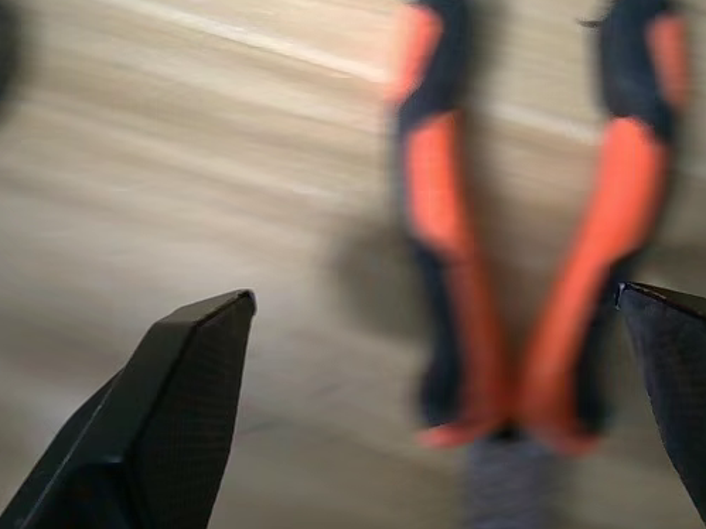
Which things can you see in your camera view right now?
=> I can see what looks like a pair of pliers with orange and black handles, a wood-look surface, my two black gripper fingers and part of a dark object at the top left corner.
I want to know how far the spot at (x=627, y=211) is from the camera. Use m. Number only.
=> 0.107
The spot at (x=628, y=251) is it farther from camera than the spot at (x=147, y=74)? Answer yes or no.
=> No
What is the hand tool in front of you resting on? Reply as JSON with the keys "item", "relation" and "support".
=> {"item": "hand tool", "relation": "on", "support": "wood-look surface"}
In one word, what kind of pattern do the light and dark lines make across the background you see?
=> Streaks
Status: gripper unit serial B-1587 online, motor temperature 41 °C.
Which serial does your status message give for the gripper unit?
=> The gripper unit's serial is B-1587.
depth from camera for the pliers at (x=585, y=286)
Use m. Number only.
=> 0.108
